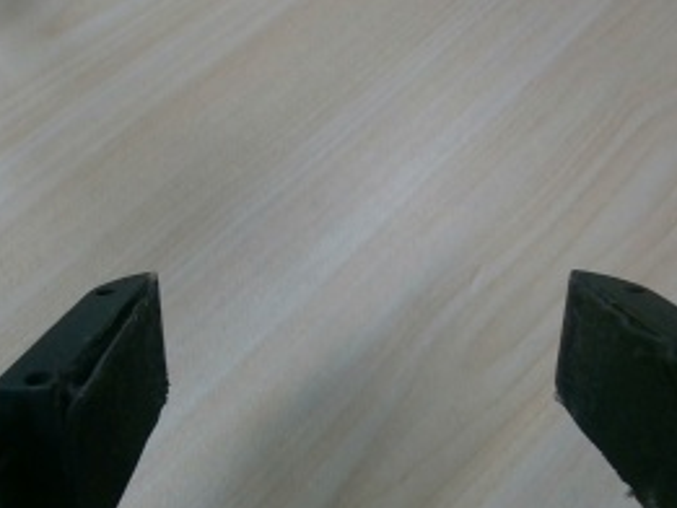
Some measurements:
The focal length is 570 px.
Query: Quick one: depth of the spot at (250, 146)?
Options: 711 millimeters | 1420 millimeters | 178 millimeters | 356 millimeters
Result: 178 millimeters
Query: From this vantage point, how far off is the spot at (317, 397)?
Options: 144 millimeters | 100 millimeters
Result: 144 millimeters
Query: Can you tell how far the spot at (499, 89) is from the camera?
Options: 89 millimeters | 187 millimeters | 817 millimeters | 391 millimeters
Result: 187 millimeters
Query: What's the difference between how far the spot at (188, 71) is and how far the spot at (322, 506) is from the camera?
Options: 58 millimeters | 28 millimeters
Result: 58 millimeters
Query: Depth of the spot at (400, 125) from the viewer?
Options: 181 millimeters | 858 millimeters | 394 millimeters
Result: 181 millimeters
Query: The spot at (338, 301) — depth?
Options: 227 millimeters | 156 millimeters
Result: 156 millimeters
